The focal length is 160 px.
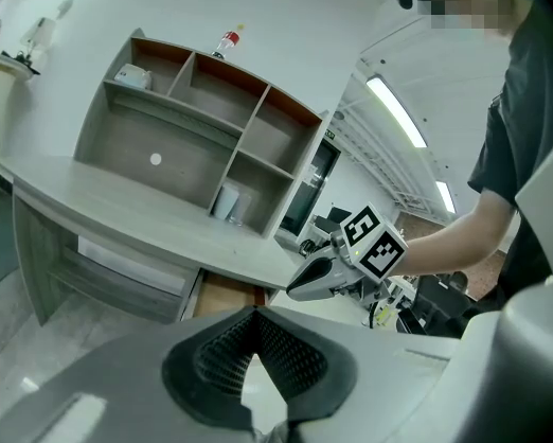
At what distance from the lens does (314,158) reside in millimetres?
3750

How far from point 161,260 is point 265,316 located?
0.317 metres

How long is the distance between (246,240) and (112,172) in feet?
2.161

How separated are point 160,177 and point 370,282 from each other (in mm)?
784

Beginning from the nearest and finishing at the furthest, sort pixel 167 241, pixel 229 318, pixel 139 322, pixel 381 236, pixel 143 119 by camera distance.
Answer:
pixel 229 318
pixel 381 236
pixel 167 241
pixel 143 119
pixel 139 322

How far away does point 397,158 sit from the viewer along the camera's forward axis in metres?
2.996

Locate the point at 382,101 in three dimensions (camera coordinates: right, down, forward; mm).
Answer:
(1274, -1394, 1476)

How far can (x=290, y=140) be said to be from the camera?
710mm

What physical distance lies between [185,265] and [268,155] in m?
0.581

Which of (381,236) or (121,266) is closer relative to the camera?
(381,236)

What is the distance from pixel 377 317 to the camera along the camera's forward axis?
218.0cm

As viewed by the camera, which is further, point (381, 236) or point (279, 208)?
point (279, 208)

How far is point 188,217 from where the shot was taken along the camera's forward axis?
0.454 meters

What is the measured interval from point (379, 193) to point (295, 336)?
5.510 m

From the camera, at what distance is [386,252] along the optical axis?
7.39 inches

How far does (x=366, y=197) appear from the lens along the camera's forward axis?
4387 millimetres

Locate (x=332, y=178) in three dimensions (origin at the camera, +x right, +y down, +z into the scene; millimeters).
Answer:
(1413, -1082, 3945)

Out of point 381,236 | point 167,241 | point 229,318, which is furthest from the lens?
point 167,241

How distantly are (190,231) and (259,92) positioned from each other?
62.5cm

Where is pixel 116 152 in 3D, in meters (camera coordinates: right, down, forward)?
(-0.690, -0.320, 0.469)

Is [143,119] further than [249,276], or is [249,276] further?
[143,119]

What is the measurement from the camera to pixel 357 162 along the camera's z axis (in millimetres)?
3887

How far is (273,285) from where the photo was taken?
34.6cm
